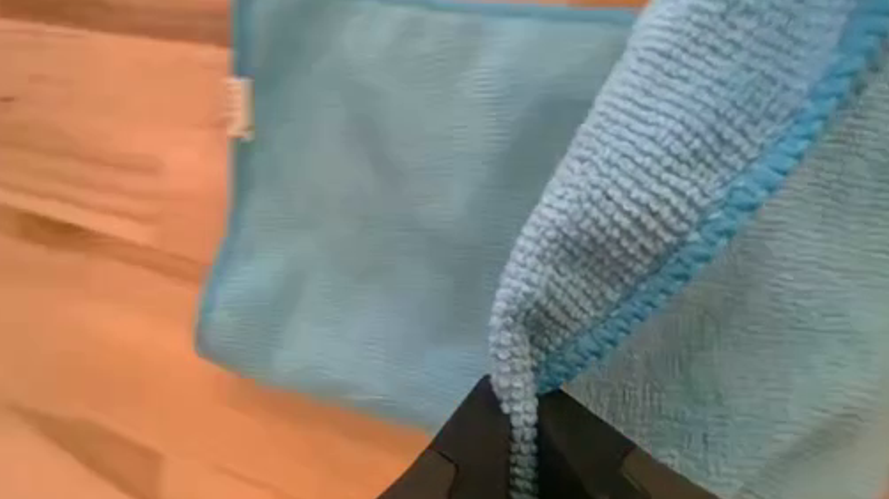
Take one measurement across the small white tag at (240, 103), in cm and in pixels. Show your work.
True span ~ 2.3 cm
Edge pixels: (240, 78), (240, 138)
Span in pixels = 138 - 78 = 60 px
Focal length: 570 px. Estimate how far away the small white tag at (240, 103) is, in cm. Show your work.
Depth = focal length * true span / span in pixels = 570 * 2.3 / 60 = 21.9 cm
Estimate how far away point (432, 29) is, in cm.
19.6
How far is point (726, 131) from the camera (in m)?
0.10
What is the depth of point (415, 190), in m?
0.20
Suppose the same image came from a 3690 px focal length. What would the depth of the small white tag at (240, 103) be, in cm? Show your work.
Depth = focal length * true span / span in pixels = 3690 * 2.3 / 60 = 141.4 cm
